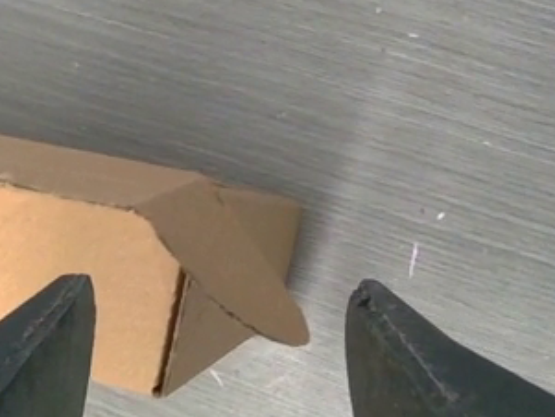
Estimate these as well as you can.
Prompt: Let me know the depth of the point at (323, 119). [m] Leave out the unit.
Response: 0.405

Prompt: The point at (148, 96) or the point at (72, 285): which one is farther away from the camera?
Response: point at (148, 96)

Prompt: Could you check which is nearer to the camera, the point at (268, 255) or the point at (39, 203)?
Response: point at (39, 203)

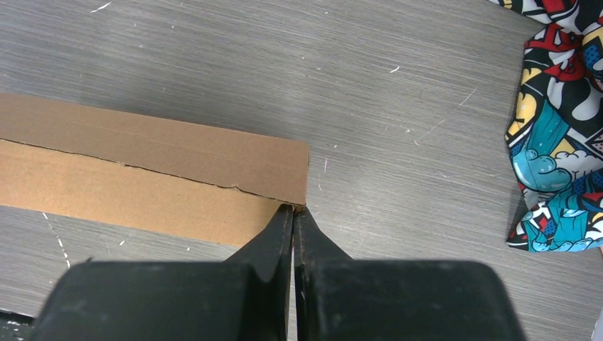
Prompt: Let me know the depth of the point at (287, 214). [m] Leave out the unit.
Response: 0.127

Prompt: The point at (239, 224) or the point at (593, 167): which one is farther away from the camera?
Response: point at (593, 167)

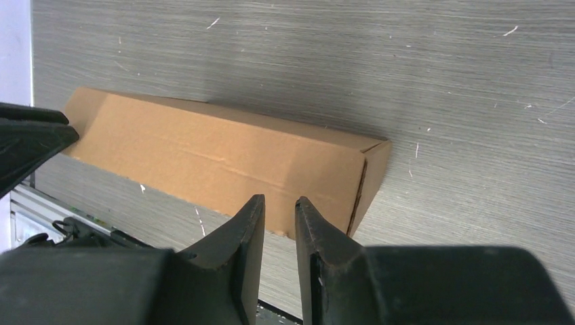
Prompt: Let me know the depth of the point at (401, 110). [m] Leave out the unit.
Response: 0.320

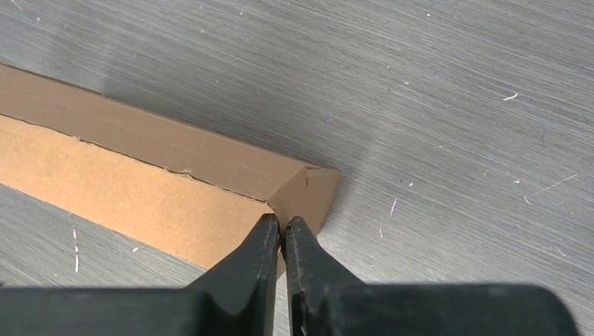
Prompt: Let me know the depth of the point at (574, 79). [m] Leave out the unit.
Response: 0.336

